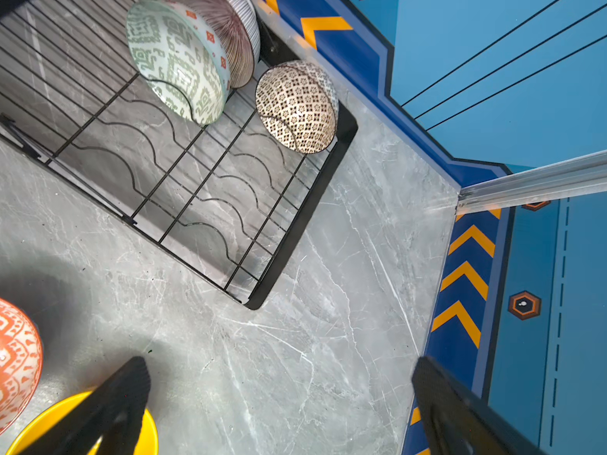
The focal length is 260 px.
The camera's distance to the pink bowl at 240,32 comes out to 26.9 centimetres.
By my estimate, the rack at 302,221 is 33.2 centimetres from the camera.
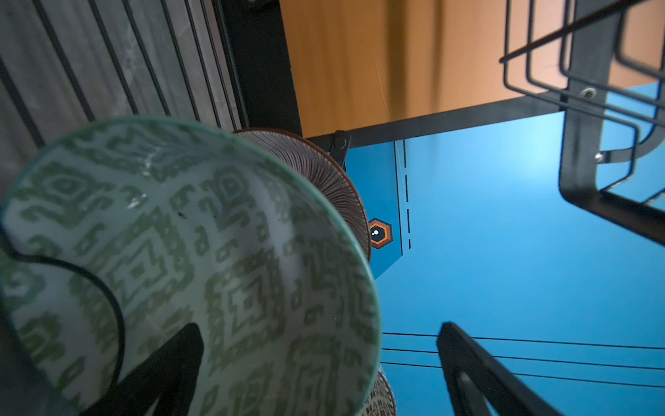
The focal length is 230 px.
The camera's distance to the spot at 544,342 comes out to 34.8 centimetres.
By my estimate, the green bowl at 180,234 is 10.4 centimetres from the camera.
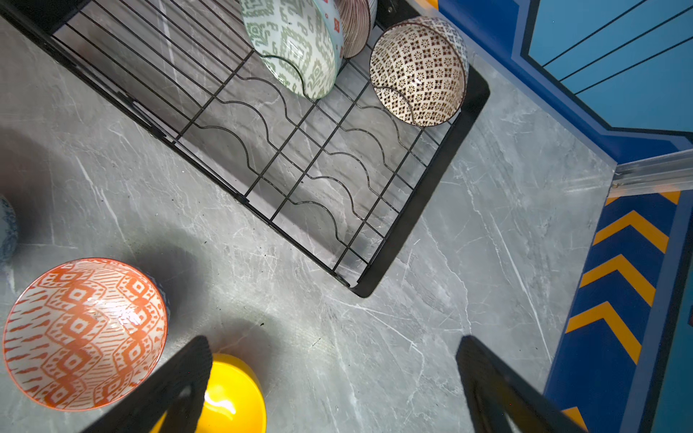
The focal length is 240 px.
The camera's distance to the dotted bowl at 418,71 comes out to 31.5 centimetres.
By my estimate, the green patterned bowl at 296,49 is 29.3 centimetres from the camera.
